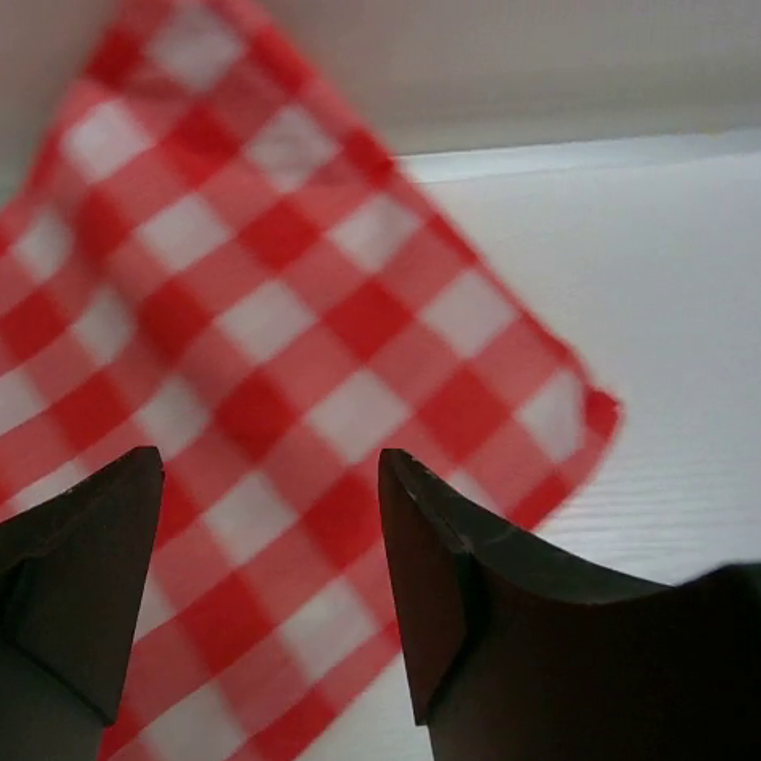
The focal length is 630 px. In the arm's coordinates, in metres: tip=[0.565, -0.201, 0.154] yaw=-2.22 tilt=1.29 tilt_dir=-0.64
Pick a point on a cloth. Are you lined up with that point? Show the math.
Cloth: at (213, 279)
Going straight down, the gripper lands at: (300, 548)
Error right in the image ≈ -0.042 m
Error up in the image ≈ 0.131 m
Image right, in the arm's axes = (cos(yaw), sin(yaw)) = (cos(-2.22), sin(-2.22)) = (-0.605, -0.797)
Image up, in the arm's axes = (-sin(yaw), cos(yaw)) = (0.797, -0.605)
Move = error right · image right + error up · image up = -0.042 · (-0.605, -0.797) + 0.131 · (0.797, -0.605) = (0.130, -0.046) m
New position = tip + move = (0.565, -0.201) + (0.130, -0.046) = (0.695, -0.247) m
Distance to move = √(0.130² + (-0.046)²) = 0.138 m
Lined up (within 0.02 m)? 0.138 ≥ 0.02, so no
